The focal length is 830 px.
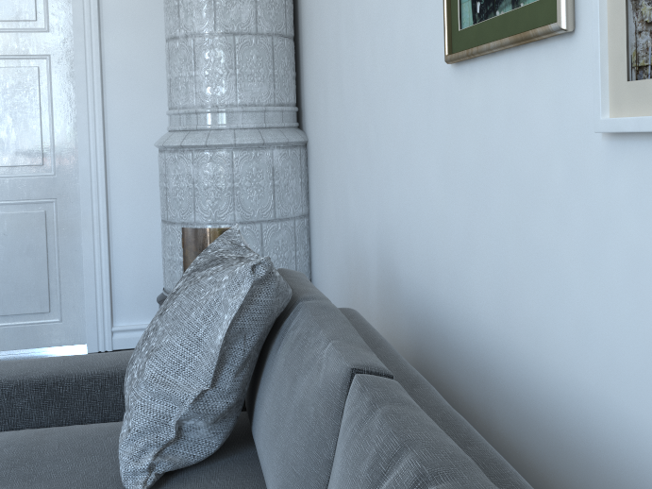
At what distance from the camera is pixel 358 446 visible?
1111 millimetres

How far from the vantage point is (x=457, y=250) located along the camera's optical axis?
1.83 m

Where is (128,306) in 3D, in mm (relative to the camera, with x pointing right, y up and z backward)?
(-996, -307, -4289)

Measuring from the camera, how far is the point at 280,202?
3699mm

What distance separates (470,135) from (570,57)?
1.53 ft

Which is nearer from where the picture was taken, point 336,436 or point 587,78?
point 587,78

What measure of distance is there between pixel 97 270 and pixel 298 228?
1.11 meters

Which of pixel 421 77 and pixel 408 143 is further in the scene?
pixel 408 143

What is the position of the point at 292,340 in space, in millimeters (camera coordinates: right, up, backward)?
(-67, -187, -1675)

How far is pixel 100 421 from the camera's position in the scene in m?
2.18

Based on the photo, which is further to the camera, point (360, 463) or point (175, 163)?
point (175, 163)

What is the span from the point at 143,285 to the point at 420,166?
2.54 meters

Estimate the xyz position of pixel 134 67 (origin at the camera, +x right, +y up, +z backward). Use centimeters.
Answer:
(-96, 89, -413)

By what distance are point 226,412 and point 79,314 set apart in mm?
2758

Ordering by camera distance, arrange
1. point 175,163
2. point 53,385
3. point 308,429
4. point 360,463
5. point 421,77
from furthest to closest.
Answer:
point 175,163
point 53,385
point 421,77
point 308,429
point 360,463

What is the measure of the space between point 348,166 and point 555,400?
1663 millimetres

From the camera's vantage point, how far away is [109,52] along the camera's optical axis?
4102 millimetres

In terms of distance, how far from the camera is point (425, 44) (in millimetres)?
1949

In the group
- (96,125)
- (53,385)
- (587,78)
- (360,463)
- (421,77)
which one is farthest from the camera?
(96,125)

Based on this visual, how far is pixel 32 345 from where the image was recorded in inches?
169

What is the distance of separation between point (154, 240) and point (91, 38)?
3.46 feet

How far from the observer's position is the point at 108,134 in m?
4.16

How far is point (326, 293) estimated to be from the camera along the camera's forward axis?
354 cm
